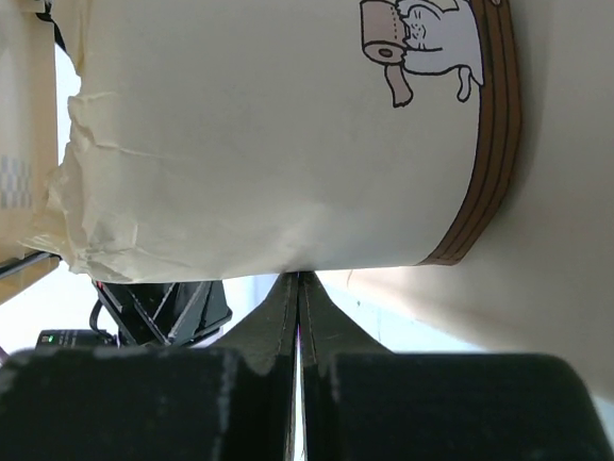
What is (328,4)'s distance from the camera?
0.347ft

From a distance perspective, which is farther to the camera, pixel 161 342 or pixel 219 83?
pixel 161 342

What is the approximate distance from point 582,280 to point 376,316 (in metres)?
0.154

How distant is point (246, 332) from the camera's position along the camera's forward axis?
0.086m

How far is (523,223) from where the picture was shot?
137 mm

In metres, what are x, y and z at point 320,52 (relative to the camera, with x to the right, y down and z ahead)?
(0.003, -0.045, 0.105)

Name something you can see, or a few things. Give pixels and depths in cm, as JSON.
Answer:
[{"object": "cream-wrapped roll", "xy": [277, 128], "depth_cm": 10.6}]

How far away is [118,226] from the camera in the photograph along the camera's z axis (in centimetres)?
10.8

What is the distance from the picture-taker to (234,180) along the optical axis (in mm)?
108

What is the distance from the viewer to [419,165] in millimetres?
118

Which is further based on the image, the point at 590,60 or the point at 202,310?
the point at 202,310

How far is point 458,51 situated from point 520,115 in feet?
0.102

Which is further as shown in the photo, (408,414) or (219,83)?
(219,83)

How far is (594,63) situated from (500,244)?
6.2cm

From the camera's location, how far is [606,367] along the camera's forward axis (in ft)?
0.380

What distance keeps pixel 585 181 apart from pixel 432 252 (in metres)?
0.049

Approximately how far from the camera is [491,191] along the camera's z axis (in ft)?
0.431

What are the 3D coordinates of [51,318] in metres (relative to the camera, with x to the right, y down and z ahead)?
(-0.471, 0.163, 0.755)
